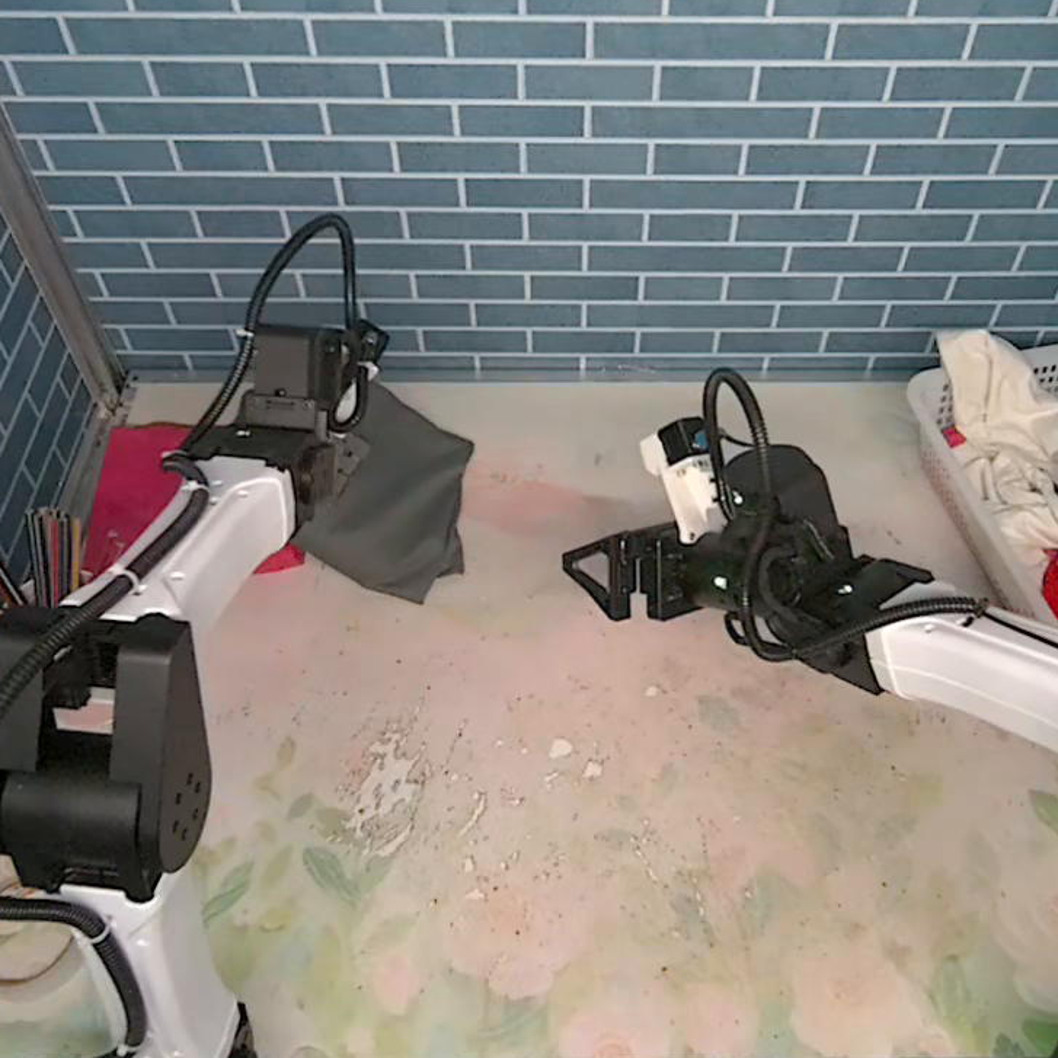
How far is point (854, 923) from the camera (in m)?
0.85
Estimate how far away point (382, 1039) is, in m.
0.80
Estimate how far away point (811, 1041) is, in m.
0.80
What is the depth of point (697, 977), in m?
0.83
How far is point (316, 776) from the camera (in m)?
0.93
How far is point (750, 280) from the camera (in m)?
1.16
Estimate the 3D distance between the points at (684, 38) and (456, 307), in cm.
39.2
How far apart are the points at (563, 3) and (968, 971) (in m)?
0.86
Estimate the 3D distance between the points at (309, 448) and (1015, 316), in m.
0.85
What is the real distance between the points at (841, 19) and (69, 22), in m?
0.68
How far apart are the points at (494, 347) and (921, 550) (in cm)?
52.5
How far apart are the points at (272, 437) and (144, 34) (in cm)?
47.4
